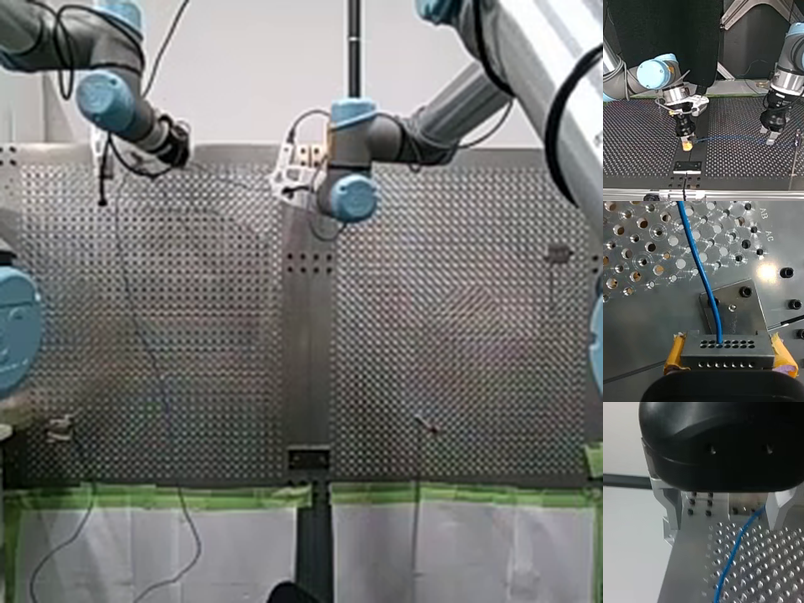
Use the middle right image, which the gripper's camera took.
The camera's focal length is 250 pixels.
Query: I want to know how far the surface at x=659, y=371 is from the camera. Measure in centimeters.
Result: 22.9 cm.
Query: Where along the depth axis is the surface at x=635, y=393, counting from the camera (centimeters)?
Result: 23.0 cm.
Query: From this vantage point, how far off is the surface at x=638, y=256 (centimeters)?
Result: 21.9 cm.
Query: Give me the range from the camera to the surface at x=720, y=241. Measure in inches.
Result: 8.7 in.
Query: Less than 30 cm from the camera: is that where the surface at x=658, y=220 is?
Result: Yes.
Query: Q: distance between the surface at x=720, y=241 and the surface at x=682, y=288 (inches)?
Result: 2.1 in.
